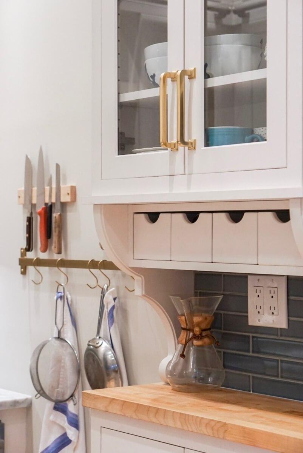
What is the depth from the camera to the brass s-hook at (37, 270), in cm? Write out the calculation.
Opposite edges: (38, 257), (36, 285)
Physical size across the view: about 7.5 cm
Size in pixels = sqrt((38 - 36)^2 + (285 - 257)^2) = 28 px
Focal length: about 1100 px
Depth = focal length * physical size / size in pixels = 1100 * 7.5 / 28 = 294.6 cm
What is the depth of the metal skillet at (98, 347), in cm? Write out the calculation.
Opposite edges: (105, 284), (120, 387)
Physical size across the view: about 25.4 cm
Size in pixels = sqrt((120 - 105)^2 + (387 - 284)^2) = 104 px
Depth = focal length * physical size / size in pixels = 1100 * 25.4 / 104 = 268.7 cm
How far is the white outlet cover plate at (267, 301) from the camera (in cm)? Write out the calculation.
Opposite edges: (267, 275), (267, 327)
Physical size across the view: about 11.0 cm
Size in pixels = 327 - 275 = 52 px
Depth = focal length * physical size / size in pixels = 1100 * 11.0 / 52 = 232.7 cm
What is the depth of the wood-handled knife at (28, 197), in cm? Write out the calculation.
Opposite edges: (27, 156), (28, 252)
Physical size across the view: about 26.2 cm
Size in pixels = sqrt((28 - 27)^2 + (252 - 156)^2) = 96 px
Depth = focal length * physical size / size in pixels = 1100 * 26.2 / 96 = 300.2 cm
